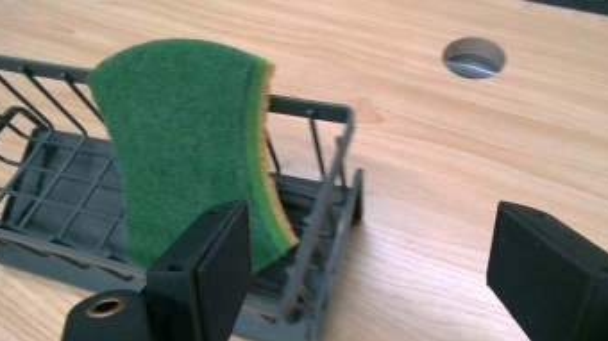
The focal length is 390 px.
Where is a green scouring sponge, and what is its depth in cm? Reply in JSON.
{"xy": [179, 90], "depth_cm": 15.3}
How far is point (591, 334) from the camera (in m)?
0.069
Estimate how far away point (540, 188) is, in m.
0.255
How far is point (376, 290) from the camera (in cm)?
23.2
